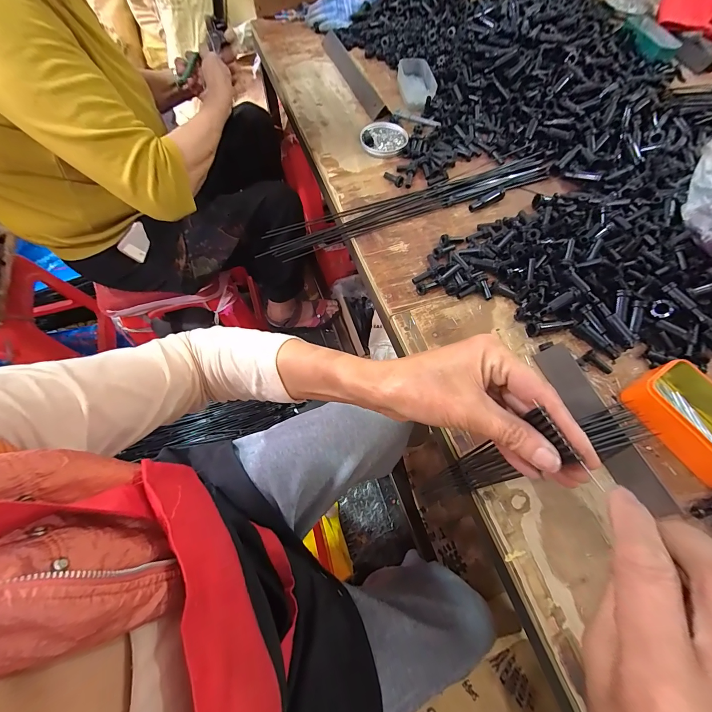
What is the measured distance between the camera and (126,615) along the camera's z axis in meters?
0.173

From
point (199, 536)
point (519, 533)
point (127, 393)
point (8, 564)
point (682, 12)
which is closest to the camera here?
point (8, 564)

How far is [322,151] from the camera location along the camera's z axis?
608 mm

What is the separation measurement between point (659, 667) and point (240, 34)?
1372 millimetres

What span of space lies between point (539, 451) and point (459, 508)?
36.90 inches

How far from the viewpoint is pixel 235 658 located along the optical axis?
214 mm

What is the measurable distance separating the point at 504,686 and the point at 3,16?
132.2cm

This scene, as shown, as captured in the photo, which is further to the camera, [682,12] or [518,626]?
[682,12]

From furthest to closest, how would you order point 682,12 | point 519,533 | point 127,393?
point 682,12 → point 519,533 → point 127,393

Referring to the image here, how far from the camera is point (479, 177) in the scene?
1.913 ft

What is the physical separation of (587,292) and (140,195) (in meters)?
0.658

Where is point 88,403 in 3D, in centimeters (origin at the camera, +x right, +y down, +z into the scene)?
(-19.1, 3.4, 23.2)

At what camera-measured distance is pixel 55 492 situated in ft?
0.603

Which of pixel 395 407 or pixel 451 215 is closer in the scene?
pixel 395 407

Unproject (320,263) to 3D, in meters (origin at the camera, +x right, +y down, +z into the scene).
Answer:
(-0.105, -0.278, 0.970)

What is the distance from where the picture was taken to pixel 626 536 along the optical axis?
0.143 metres

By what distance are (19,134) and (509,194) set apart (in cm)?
76.3

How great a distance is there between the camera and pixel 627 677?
119mm

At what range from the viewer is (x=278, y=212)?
0.714 m

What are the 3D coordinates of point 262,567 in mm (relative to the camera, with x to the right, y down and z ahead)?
(-122, 277, 424)

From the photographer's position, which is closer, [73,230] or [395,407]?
[395,407]

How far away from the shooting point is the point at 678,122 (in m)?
0.642

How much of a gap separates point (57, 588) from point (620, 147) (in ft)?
2.960
